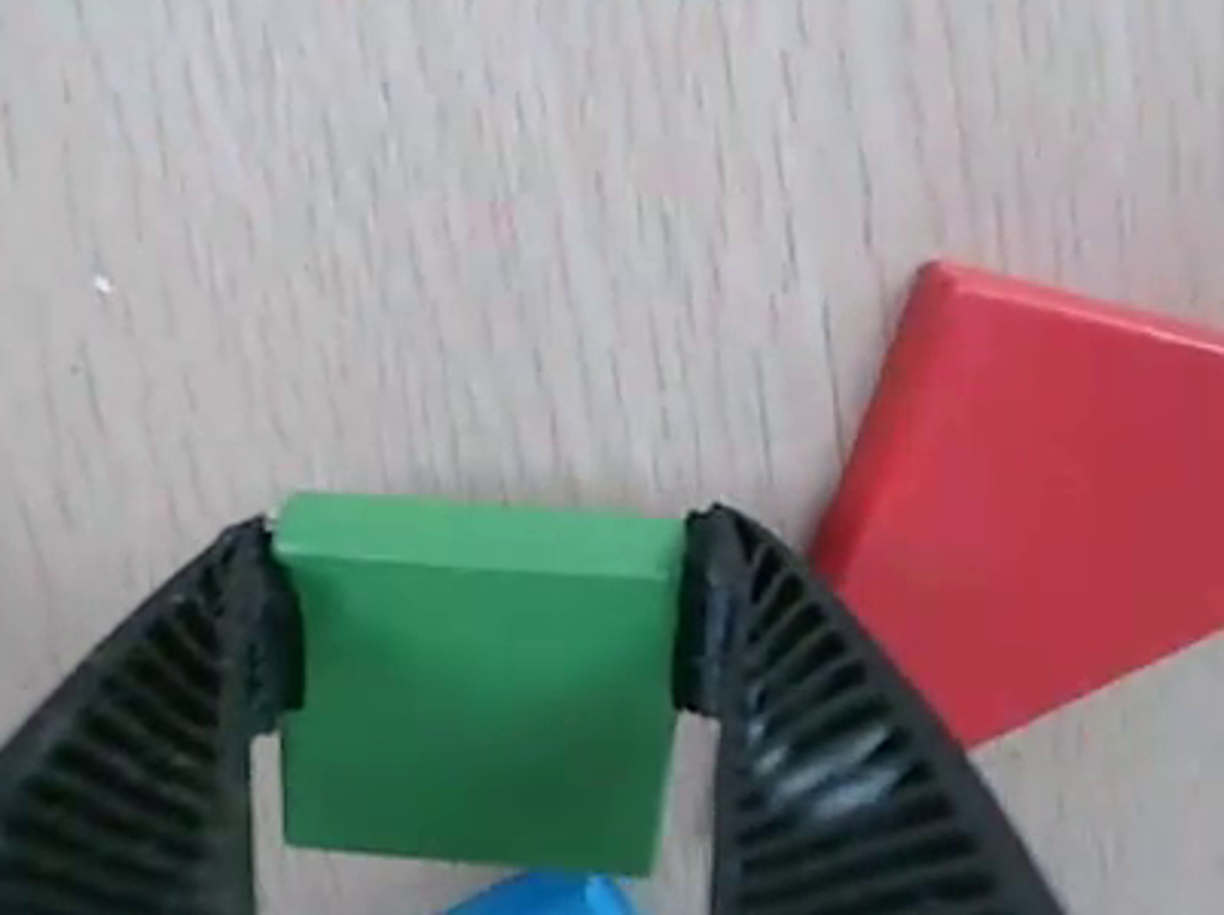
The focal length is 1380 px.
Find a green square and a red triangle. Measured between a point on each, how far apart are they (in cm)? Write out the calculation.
Green square: pixel (477, 687), depth ≈ 12.9 cm
Red triangle: pixel (1115, 492), depth ≈ 14.4 cm
Difference in the image plane ≈ 6.7 cm
Depth difference = 14.4 - 12.9 = 1.5 cm
Straight-line distance = √(difference in the image plane² + depth difference²) = √(6.7² + 1.5²) = 6.9 cm
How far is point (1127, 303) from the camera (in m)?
0.142
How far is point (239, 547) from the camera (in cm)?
12.4
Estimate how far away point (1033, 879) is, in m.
0.087
